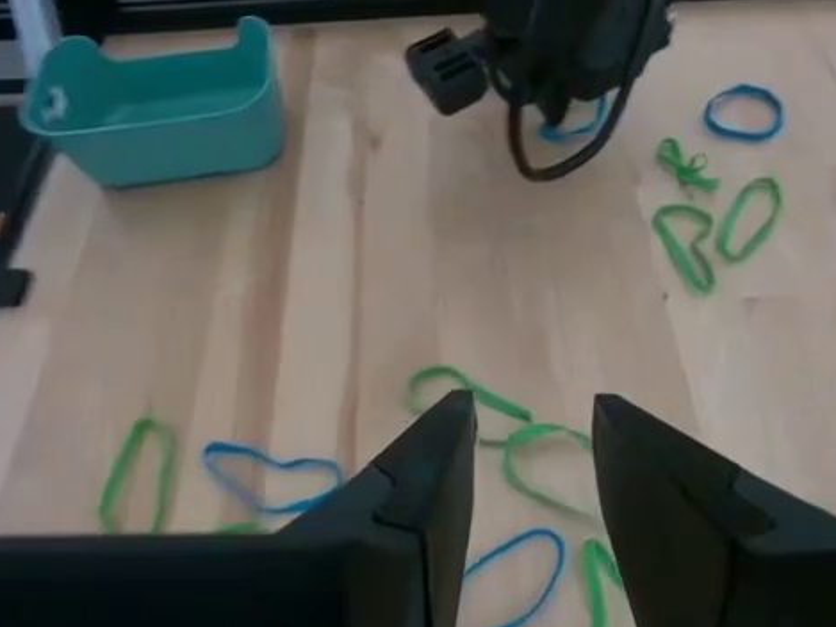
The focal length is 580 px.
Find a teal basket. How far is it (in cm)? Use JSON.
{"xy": [177, 98], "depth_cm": 44.1}
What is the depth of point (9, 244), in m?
0.38
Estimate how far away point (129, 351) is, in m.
0.34
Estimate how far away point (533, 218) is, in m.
0.39
